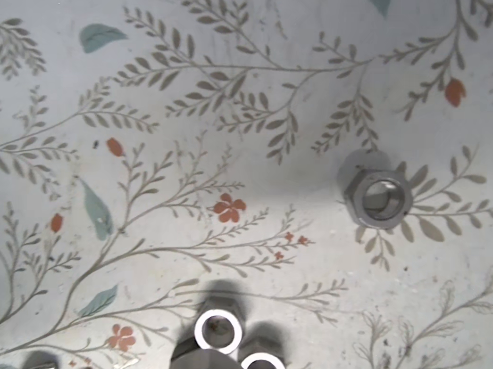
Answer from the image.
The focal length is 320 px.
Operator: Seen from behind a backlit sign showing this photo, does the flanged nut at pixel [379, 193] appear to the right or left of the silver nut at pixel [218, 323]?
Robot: left
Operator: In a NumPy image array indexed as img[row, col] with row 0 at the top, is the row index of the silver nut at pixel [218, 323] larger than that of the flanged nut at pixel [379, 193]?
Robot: yes
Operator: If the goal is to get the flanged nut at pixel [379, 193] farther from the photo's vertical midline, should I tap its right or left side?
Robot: left
